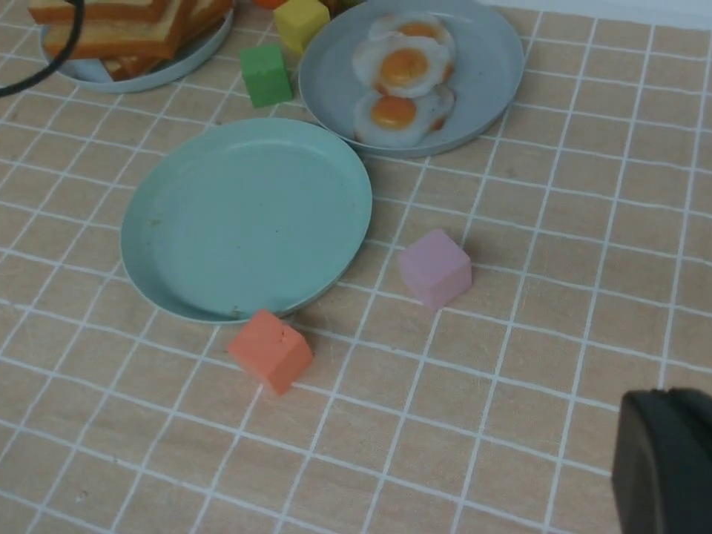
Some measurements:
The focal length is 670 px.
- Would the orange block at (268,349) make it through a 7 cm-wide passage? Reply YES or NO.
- YES
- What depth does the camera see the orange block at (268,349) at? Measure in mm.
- 432 mm
